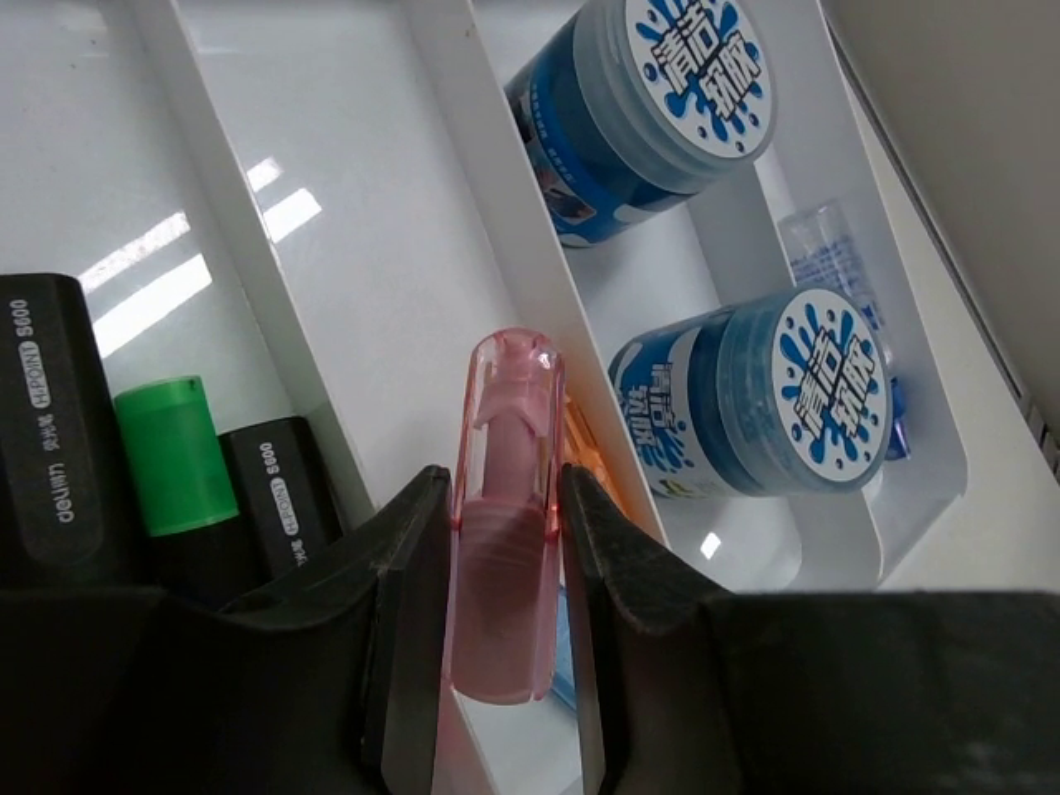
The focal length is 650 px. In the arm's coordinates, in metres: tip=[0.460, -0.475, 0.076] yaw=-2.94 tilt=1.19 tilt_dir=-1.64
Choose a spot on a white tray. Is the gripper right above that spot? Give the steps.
White tray: at (174, 131)
Where the gripper would land: (509, 477)
Gap right in the picture ≈ -0.074 m
Gap up in the picture ≈ 0.088 m
Picture right, in the arm's axes = (cos(yaw), sin(yaw)) = (cos(-2.94), sin(-2.94)) = (-0.980, -0.200)
Picture up, in the arm's axes = (-sin(yaw), cos(yaw)) = (0.200, -0.980)
Move = gap right × picture right + gap up × picture up = -0.074 × (-0.980, -0.200) + 0.088 × (0.200, -0.980) = (0.090, -0.071) m
Goal = tip + move = (0.460, -0.475) + (0.090, -0.071) = (0.550, -0.546) m
Distance to move = √(0.090² + (-0.071)²) = 0.115 m
Lined up (within 0.02 m)? 0.115 ≥ 0.02, so no
